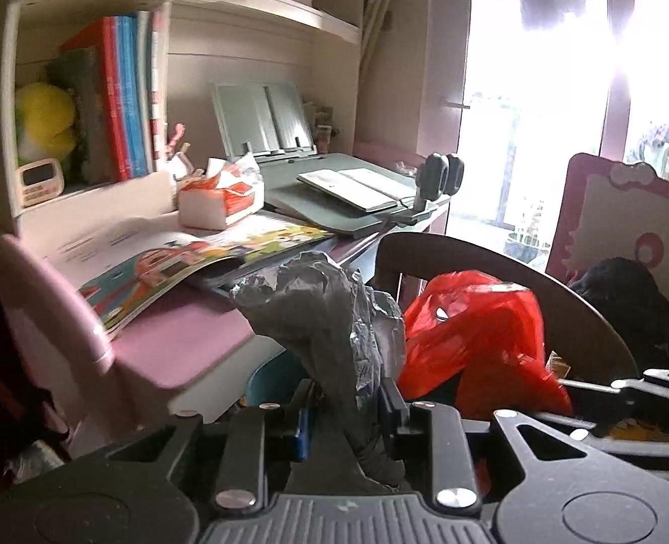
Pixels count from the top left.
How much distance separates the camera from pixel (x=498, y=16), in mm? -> about 1240 millimetres
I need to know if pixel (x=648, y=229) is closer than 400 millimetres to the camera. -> no
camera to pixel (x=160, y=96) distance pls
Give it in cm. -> about 55.3 centimetres
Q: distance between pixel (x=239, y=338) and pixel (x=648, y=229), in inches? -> about 46.7 inches
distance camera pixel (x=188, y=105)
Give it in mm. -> about 817 millimetres
